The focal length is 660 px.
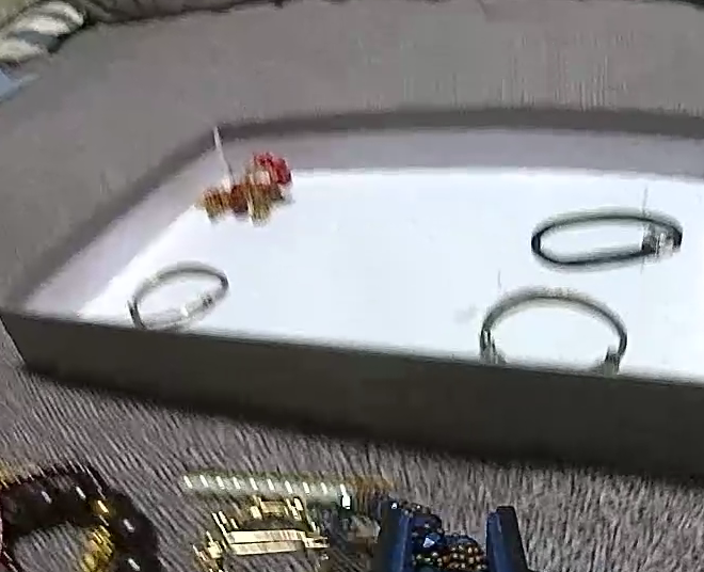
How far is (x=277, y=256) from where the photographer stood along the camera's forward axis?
1.014 feet

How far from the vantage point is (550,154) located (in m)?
0.318

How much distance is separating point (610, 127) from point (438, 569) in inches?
9.98

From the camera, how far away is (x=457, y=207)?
1.014 feet

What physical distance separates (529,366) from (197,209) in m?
0.265

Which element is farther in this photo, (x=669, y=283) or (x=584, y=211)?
(x=584, y=211)

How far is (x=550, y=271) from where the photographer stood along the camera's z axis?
9.88 inches

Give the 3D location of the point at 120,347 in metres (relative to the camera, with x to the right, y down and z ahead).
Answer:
(-0.085, 0.020, 0.230)

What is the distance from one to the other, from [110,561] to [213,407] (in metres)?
0.073

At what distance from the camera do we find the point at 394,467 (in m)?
0.186

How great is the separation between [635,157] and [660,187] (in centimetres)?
2.1

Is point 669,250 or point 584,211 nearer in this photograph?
point 669,250

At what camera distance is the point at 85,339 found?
0.238m

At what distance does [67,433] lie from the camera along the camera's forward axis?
9.07 inches

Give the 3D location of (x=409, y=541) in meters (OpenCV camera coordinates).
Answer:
(0.009, 0.043, 0.104)

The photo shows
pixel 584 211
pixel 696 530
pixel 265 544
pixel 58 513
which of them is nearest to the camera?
pixel 696 530

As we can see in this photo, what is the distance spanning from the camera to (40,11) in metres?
1.075

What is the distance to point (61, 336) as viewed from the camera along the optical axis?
9.65 inches

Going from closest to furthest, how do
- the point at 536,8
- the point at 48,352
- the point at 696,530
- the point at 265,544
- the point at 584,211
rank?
the point at 696,530 < the point at 265,544 < the point at 48,352 < the point at 584,211 < the point at 536,8

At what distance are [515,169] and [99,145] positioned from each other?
365 millimetres

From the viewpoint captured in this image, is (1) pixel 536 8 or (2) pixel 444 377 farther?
(1) pixel 536 8

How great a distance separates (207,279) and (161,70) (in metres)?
0.479

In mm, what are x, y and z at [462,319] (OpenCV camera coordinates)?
(40, 12, 238)
